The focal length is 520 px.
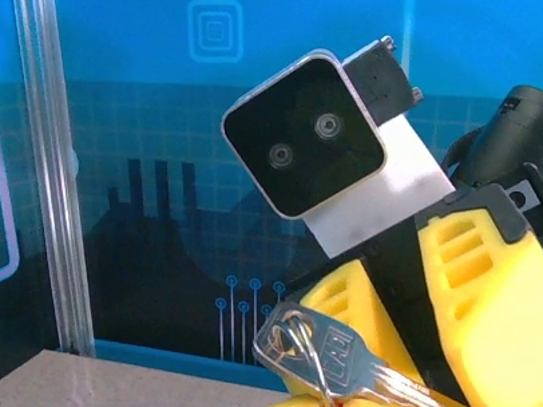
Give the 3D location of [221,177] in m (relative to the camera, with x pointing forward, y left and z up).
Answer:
(0.737, 0.068, 0.035)

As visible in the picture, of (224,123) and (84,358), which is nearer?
(224,123)

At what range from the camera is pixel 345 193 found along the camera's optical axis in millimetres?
173

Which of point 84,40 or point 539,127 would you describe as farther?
point 84,40

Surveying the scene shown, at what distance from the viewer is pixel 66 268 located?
0.832 metres

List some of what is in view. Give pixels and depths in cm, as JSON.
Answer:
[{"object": "keys", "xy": [356, 374], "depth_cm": 8.9}]

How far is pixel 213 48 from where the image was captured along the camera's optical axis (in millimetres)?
695

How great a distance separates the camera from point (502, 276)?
98 millimetres

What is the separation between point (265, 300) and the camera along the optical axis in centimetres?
75.9

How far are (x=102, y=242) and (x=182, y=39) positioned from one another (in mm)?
335

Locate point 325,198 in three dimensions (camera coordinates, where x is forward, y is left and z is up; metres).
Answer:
(0.174, -0.018, 0.001)

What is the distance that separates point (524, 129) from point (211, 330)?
659mm

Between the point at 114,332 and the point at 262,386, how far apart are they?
27.8cm

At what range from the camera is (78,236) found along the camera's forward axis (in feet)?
2.727

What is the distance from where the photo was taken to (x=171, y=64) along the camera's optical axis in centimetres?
72.0

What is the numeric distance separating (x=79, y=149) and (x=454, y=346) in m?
0.787

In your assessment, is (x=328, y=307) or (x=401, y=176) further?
(x=401, y=176)

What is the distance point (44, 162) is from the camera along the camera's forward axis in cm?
78.7
